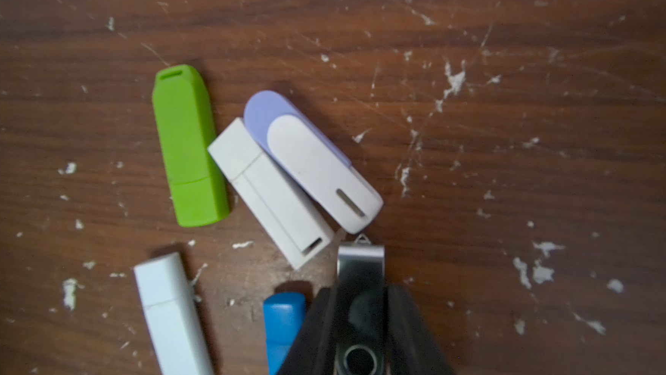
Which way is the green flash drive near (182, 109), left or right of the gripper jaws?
Left.

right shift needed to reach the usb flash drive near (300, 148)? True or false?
false

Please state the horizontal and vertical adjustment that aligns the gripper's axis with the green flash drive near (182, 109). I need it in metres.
Shift 0.072 metres left and 0.058 metres up.

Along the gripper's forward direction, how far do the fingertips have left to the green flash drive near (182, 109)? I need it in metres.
0.036 metres ahead.

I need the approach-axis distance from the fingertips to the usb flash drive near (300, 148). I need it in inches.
About 0.9 inches, forward only.

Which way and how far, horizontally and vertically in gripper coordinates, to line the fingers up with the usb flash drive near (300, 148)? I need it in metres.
It's 0.023 metres left and 0.048 metres up.

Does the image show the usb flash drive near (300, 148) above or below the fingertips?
The usb flash drive near (300, 148) appears above the fingertips in the image.

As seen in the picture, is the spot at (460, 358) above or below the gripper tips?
The spot at (460, 358) appears below the gripper tips in the picture.

